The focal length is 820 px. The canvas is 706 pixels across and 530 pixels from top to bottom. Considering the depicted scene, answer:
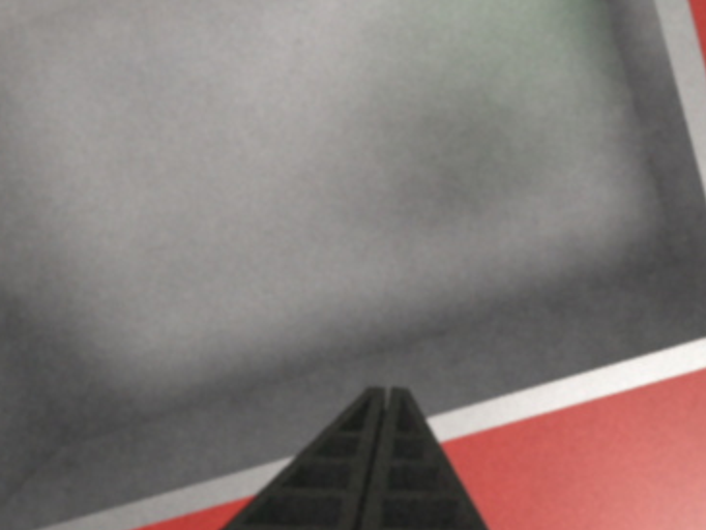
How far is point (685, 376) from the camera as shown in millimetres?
291

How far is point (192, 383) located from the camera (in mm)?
314

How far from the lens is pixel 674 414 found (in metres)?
0.296

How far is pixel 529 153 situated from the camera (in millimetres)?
276

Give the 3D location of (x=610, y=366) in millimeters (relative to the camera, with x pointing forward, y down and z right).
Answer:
(221, 28, 71)

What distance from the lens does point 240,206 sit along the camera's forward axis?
0.294m

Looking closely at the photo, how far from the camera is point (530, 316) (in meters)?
0.282

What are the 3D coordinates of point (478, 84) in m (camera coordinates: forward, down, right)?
(0.272, -0.062, 0.043)

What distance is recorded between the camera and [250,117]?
0.286 meters

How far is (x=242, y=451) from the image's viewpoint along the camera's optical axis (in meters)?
0.258
